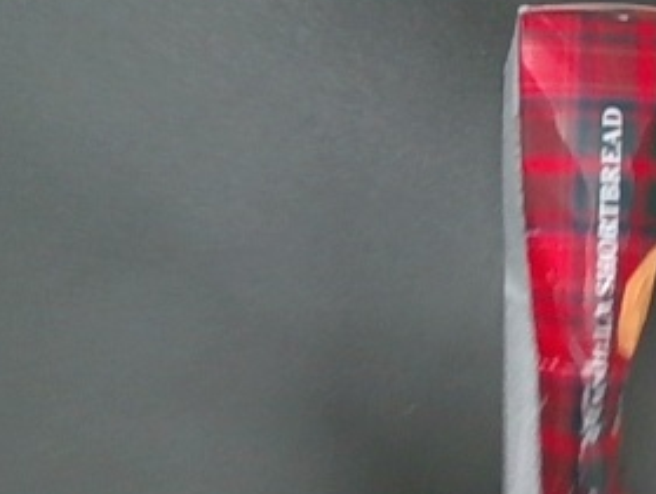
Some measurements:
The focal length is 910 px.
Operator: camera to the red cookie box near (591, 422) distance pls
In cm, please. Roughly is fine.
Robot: 19 centimeters.
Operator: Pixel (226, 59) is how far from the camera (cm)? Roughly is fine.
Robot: 31 centimeters.
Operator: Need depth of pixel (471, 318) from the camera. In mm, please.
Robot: 303 millimeters.
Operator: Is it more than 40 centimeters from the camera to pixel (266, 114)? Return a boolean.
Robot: False
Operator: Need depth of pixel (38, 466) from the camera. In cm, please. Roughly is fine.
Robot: 32 centimeters.
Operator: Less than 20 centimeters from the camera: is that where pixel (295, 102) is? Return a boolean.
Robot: False
